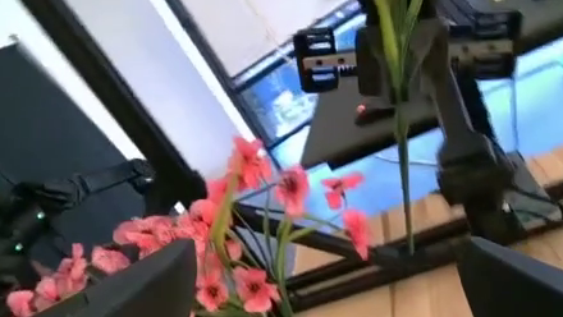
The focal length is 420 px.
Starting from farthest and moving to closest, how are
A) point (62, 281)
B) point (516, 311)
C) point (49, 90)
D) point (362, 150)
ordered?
point (49, 90), point (362, 150), point (62, 281), point (516, 311)

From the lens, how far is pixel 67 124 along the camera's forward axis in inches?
101.74

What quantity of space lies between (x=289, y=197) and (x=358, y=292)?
0.419 m

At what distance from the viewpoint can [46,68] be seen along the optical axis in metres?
2.673

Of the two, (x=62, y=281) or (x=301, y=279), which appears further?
(x=301, y=279)

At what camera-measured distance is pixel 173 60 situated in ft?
10.753

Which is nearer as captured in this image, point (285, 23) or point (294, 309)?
point (294, 309)

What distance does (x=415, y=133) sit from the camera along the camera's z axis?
93.3cm

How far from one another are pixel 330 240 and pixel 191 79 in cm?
292.2

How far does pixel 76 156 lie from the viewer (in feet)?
8.268

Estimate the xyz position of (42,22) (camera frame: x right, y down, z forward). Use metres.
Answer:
(-0.279, -0.159, 0.503)

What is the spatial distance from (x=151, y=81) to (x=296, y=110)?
115.7 centimetres

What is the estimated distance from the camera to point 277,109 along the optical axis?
124.07 inches

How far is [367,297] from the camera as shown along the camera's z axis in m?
0.633

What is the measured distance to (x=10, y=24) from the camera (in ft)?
9.273

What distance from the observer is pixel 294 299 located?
2.278 ft

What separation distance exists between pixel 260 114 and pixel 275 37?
56.0 cm

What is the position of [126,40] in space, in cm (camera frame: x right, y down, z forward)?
(-116.2, -88.3, 320.7)

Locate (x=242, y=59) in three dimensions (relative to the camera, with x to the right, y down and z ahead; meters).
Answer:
(-0.269, -0.692, 2.979)

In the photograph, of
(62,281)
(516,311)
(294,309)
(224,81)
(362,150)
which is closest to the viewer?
(516,311)

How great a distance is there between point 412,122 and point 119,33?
2841 mm

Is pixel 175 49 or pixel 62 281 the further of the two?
pixel 175 49

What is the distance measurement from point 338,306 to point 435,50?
1.485 ft
